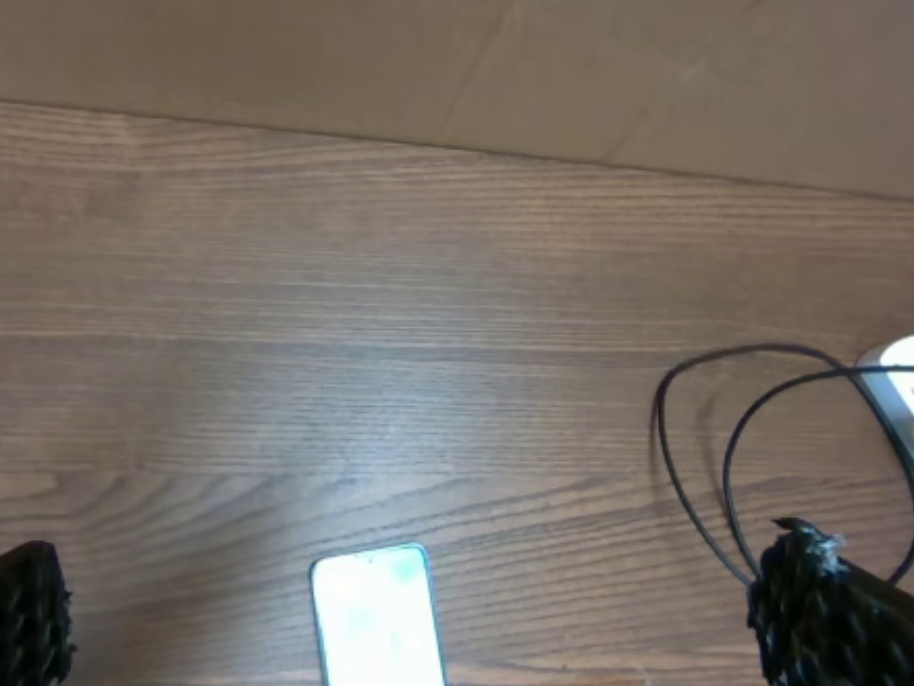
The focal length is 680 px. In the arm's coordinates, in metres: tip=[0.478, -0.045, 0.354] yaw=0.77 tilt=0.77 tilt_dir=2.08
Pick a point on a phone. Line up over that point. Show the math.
Phone: at (383, 668)
Going straight down, the gripper lands at: (252, 541)
Error right in the image ≈ 0.085 m
Error up in the image ≈ -0.075 m
Image right, in the arm's axes = (cos(yaw), sin(yaw)) = (cos(0.77), sin(0.77)) = (0.718, 0.696)
Image up, in the arm's axes = (-sin(yaw), cos(yaw)) = (-0.696, 0.718)
Move = error right × image right + error up × image up = 0.085 × (0.718, 0.696) + (-0.075) × (-0.696, 0.718) = (0.113, 0.005) m
Goal = tip + move = (0.478, -0.045) + (0.113, 0.005) = (0.591, -0.040) m
Length of the move = √(0.113² + 0.005²) = 0.113 m
Lined up to begin with (within 0.02 m)? 0.113 ≥ 0.02, so no
